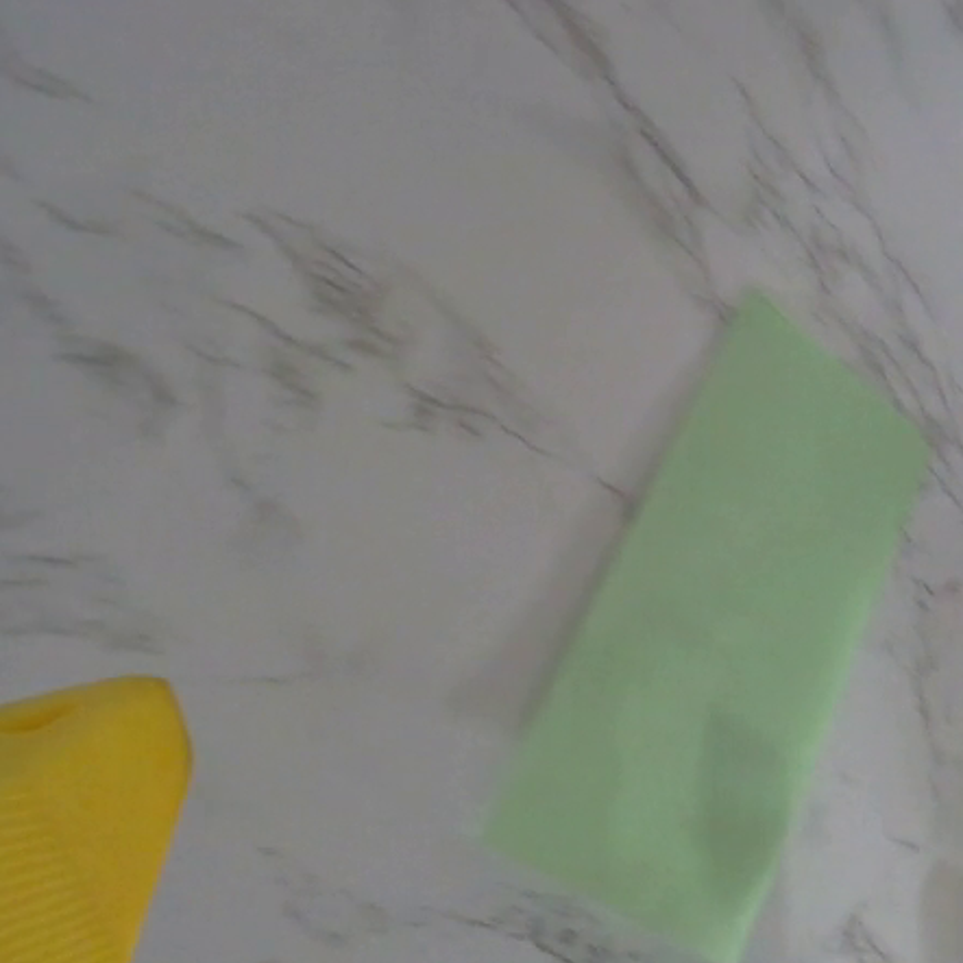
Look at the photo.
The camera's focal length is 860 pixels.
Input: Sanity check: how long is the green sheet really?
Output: 0.200 metres
